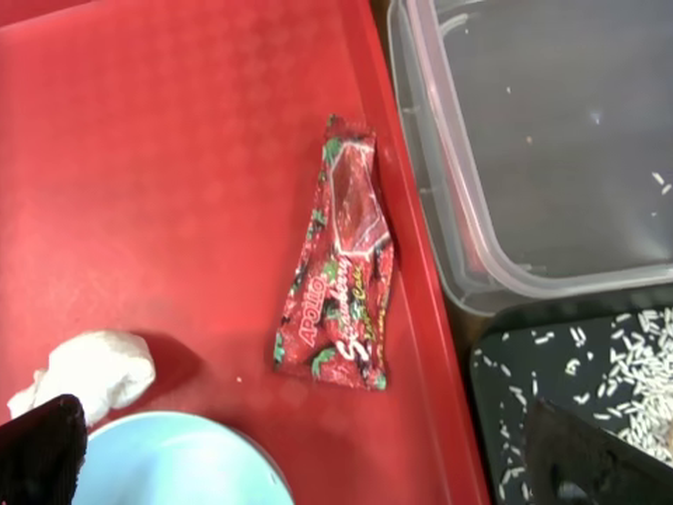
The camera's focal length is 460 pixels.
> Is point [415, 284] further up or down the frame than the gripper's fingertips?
up
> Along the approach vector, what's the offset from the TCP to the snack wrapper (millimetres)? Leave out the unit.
137
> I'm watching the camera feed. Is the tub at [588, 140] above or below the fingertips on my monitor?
above
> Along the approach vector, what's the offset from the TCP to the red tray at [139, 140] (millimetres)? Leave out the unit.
199
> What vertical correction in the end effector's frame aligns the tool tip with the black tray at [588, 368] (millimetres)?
down: 66
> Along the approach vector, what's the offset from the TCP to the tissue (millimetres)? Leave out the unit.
95
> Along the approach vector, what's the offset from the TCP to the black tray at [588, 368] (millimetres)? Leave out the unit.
98
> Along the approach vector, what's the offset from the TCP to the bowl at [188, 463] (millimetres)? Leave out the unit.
89
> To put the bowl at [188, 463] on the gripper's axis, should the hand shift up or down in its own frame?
down
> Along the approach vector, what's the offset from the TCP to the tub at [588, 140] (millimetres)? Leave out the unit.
161
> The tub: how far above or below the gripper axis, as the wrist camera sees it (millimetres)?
up: 27
